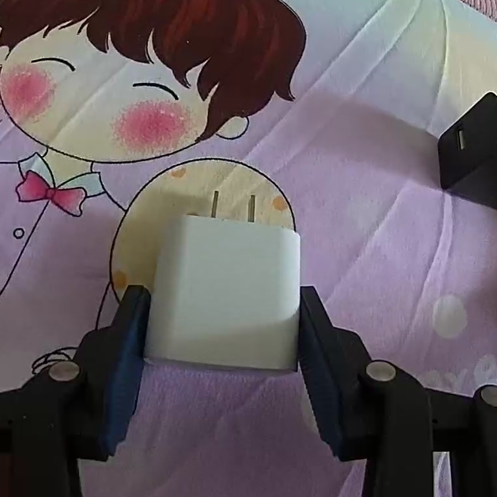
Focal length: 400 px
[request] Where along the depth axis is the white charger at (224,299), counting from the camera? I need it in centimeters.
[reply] approximately 10.3 centimeters
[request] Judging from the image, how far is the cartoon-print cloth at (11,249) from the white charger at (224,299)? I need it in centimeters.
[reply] approximately 7.4 centimeters
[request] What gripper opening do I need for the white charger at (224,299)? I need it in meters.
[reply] approximately 0.040 meters
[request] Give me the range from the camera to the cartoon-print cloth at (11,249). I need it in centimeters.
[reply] approximately 12.1 centimeters
